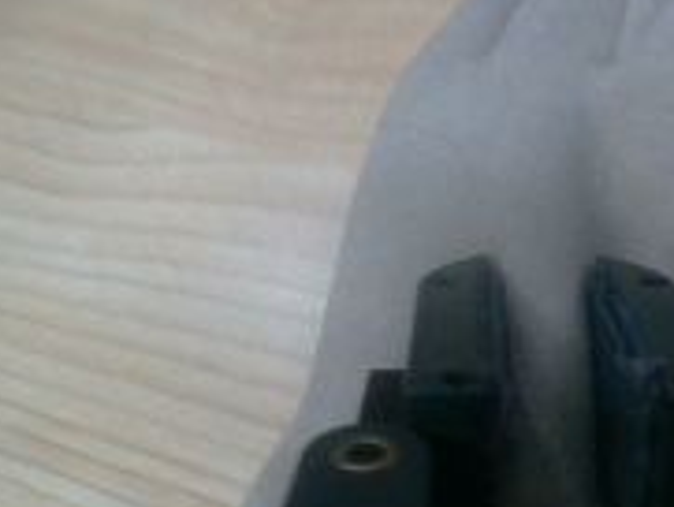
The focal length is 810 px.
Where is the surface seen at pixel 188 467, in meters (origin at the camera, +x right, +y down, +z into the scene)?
(-0.025, 0.038, 0.145)

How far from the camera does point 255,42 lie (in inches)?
7.91

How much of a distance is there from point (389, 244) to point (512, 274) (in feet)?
0.062

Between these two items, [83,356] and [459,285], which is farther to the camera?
[83,356]

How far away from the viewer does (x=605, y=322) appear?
0.087m

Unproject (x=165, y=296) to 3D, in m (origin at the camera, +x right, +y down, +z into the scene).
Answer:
(-0.033, 0.009, 0.167)

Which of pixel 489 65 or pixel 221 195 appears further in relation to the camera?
pixel 221 195

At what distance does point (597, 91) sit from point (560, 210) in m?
0.022

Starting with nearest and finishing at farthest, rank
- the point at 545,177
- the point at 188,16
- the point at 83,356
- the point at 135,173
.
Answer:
1. the point at 545,177
2. the point at 83,356
3. the point at 135,173
4. the point at 188,16

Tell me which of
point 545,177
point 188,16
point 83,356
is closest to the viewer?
point 545,177

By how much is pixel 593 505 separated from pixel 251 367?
8.0cm

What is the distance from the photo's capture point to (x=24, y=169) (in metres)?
0.198

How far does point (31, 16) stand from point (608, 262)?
18.5cm

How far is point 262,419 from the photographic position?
0.480 ft

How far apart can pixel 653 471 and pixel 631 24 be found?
7.7 centimetres

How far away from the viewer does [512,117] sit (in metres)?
0.114

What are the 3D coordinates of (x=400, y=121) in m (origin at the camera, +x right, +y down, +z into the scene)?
(0.010, -0.020, 0.122)

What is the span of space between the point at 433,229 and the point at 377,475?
50 millimetres

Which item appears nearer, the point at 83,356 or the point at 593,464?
the point at 593,464

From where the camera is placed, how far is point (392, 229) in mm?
113

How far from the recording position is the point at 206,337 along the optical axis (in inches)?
6.26

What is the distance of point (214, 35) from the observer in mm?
207

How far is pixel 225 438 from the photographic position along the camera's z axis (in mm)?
146
